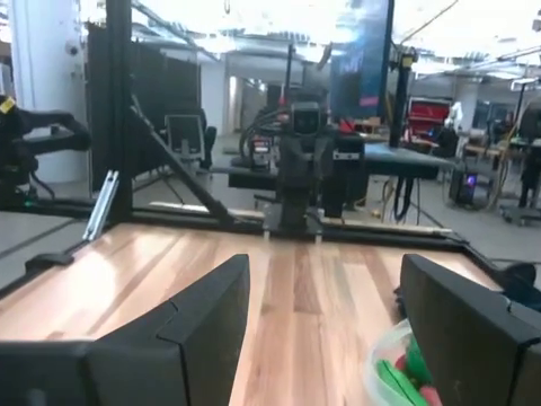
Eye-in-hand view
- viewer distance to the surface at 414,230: 83.3 cm
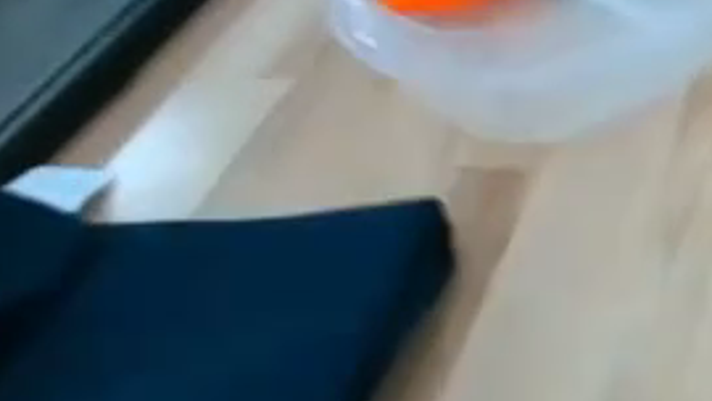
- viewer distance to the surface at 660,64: 28.8 cm
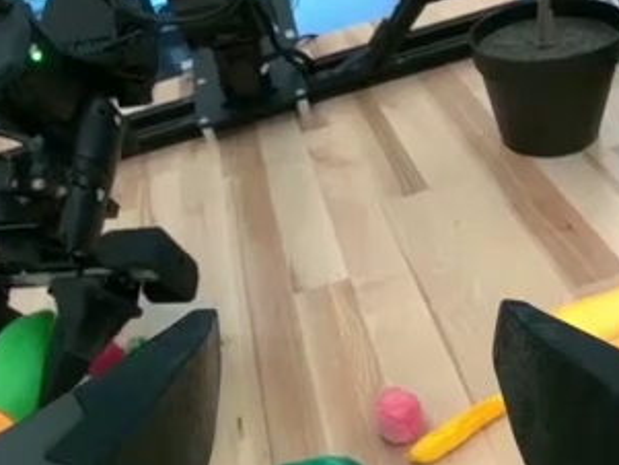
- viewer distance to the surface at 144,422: 7.0 cm
